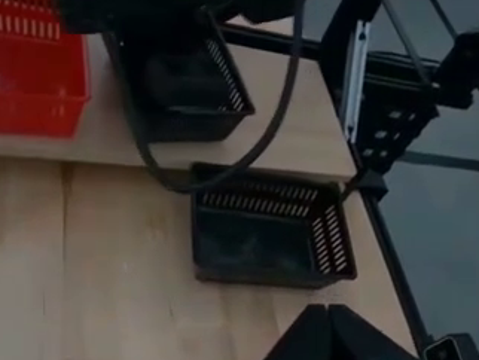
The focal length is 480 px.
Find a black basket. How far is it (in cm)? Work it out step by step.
Position in the image: (271, 229)
Endpoints: (270, 284), (279, 175)
Apparent size = sqrt((279 - 270)**2 + (284 - 175)**2) = 109 px
Actual size ~ 11.2 cm
Depth = focal length * actual size / apparent size = 480 * 11.2 / 109 = 49.3 cm
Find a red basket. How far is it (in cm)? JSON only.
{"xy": [3, 66], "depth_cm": 46.0}
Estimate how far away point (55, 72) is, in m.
0.47
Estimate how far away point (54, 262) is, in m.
0.41
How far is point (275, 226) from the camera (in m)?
0.52
